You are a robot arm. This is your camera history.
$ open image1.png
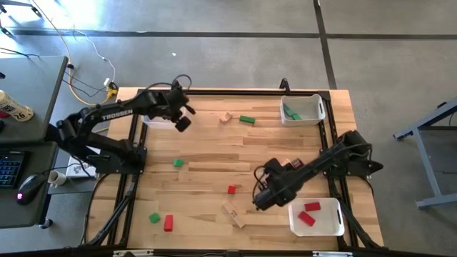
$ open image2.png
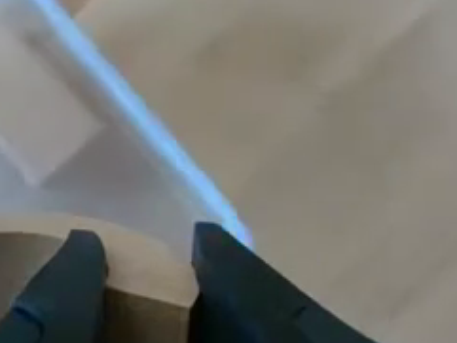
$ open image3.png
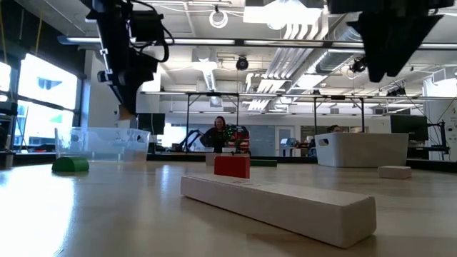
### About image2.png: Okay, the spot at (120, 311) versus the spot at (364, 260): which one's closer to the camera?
spot at (120, 311)

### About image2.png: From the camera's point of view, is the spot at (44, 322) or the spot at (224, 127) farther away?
spot at (224, 127)

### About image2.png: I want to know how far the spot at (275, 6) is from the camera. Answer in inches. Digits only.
9.1

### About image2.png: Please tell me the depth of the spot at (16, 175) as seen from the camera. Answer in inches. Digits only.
9.1

